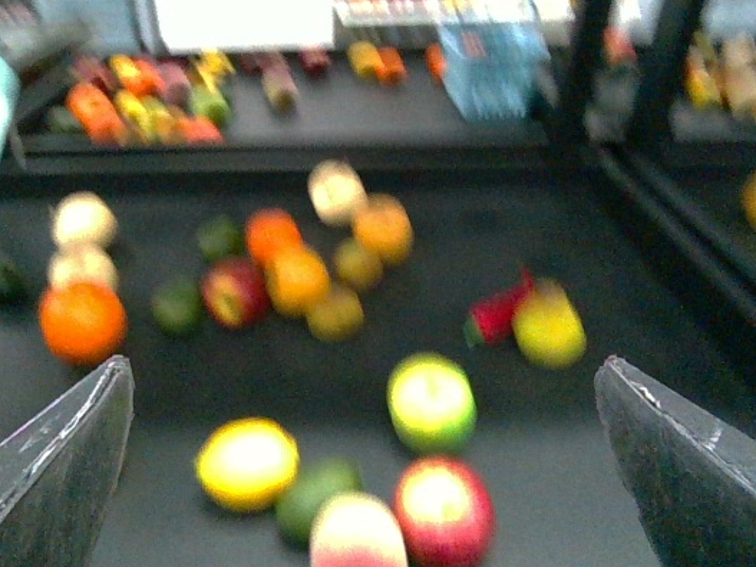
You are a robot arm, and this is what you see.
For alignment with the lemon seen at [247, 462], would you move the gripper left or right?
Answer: left
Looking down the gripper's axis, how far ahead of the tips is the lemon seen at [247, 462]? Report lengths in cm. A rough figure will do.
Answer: 27 cm
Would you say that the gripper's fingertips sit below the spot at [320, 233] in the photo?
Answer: yes
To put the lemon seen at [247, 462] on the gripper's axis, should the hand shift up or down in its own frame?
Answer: down
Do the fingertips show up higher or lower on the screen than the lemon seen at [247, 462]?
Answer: higher
